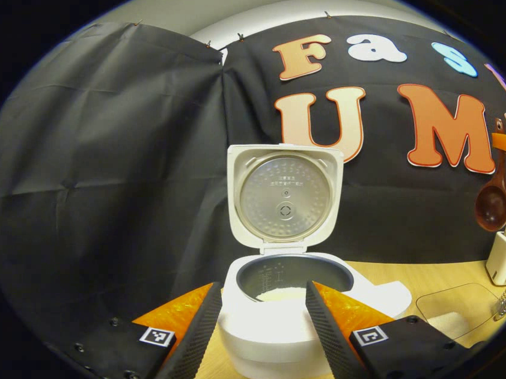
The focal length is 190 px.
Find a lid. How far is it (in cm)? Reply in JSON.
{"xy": [284, 176], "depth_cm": 38.2}
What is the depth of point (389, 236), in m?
0.541
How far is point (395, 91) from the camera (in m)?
0.388
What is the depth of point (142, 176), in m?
0.565
